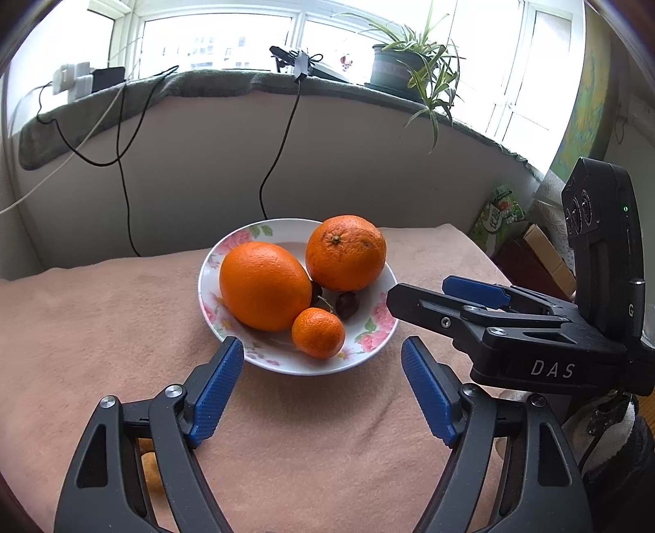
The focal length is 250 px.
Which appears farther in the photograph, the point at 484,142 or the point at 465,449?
the point at 484,142

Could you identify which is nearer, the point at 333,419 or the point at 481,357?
the point at 481,357

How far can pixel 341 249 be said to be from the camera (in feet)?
0.665

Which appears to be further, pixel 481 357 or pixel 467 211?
pixel 467 211

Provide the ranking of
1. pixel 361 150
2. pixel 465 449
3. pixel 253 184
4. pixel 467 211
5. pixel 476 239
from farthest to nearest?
pixel 476 239, pixel 467 211, pixel 361 150, pixel 253 184, pixel 465 449

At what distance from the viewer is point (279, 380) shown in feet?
0.580

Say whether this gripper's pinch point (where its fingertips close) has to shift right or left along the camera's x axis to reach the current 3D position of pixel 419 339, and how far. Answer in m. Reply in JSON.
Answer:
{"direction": "right", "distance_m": 0.045}

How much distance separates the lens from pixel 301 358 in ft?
0.563

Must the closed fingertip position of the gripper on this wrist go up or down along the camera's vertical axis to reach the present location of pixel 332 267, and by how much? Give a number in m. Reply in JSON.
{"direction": "up", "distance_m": 0.038}

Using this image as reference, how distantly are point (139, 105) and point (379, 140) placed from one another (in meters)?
0.399

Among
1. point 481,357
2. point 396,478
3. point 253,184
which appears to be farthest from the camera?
point 253,184

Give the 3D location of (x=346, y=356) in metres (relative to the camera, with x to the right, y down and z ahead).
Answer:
(0.017, 0.060, 0.174)

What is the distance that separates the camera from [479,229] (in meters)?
0.709

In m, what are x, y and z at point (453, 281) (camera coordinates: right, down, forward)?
(0.109, 0.008, 0.189)

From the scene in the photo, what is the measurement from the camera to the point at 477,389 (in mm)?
70

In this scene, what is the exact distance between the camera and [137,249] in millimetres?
349

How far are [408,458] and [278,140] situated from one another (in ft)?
1.356

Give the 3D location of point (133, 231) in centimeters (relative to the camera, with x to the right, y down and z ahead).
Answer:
(-31.3, -6.7, 32.7)

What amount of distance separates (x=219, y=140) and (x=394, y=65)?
37.2 cm

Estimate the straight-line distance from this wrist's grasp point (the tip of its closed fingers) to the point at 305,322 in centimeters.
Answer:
3.1

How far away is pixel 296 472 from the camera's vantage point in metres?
0.127

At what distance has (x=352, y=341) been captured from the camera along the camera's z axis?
0.192 meters

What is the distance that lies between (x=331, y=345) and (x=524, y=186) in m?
1.014

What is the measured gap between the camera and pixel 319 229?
223 millimetres

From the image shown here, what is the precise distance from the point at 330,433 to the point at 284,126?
383mm

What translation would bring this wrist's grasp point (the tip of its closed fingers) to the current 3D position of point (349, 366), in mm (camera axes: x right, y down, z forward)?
(19, 29, 31)

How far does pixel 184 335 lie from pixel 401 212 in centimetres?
51.9
